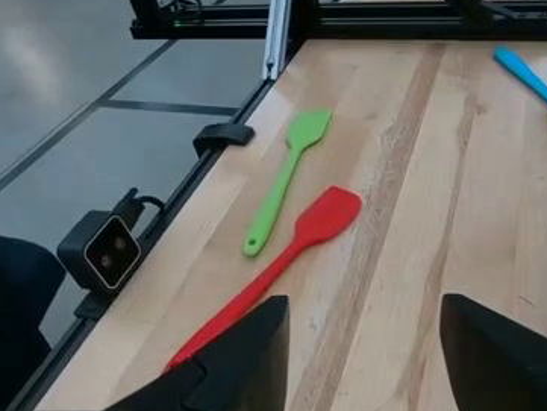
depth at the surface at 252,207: 43.2 centimeters
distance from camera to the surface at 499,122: 45.3 centimeters
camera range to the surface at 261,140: 50.7 centimeters
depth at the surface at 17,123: 259.4 centimeters
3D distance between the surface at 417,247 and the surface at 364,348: 9.4 centimeters
